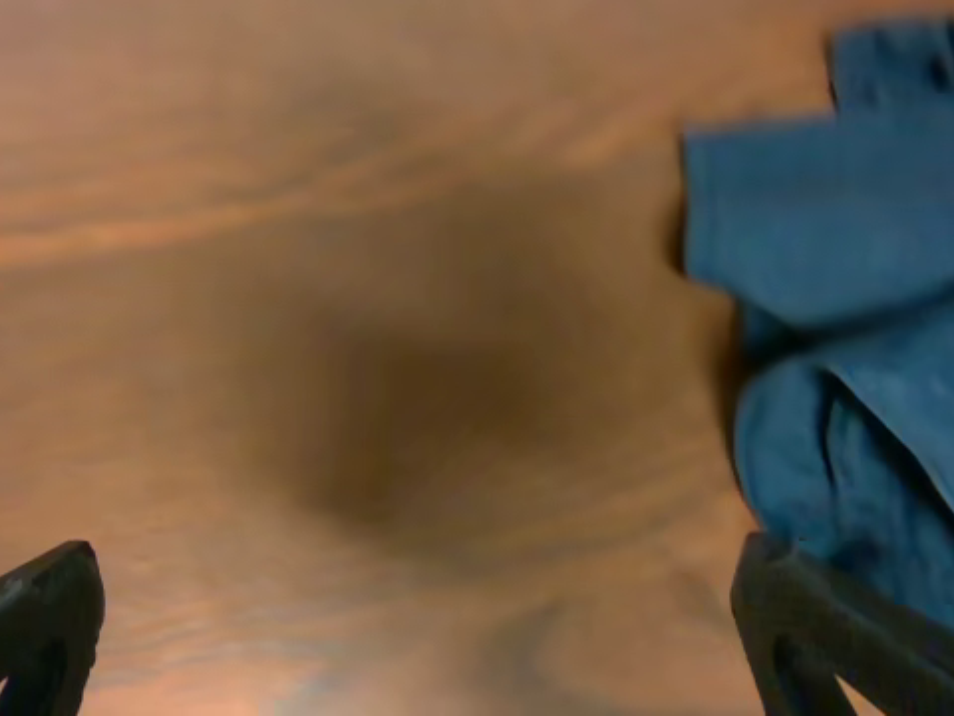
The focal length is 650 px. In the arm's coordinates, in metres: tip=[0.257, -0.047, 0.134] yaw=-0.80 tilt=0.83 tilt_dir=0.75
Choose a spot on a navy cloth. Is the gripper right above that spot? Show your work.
Navy cloth: at (869, 211)
Spot straight below the gripper: (402, 614)
Error right in the image: about 0.183 m
Error up in the image: about 0.148 m
Image right, in the arm's axes = (cos(yaw), sin(yaw)) = (cos(-0.80), sin(-0.80)) = (0.697, -0.717)
Image up, in the arm's axes = (-sin(yaw), cos(yaw)) = (0.717, 0.697)
Move = error right * image right + error up * image up = 0.183 * (0.697, -0.717) + 0.148 * (0.717, 0.697) = (0.234, -0.028) m
Goal = tip + move = (0.257, -0.047) + (0.234, -0.028) = (0.491, -0.075) m
Length of the move = sqrt(0.234^2 + (-0.028)^2) = 0.236 m
Lined up (within 0.02 m)? 0.236 >= 0.02, so no
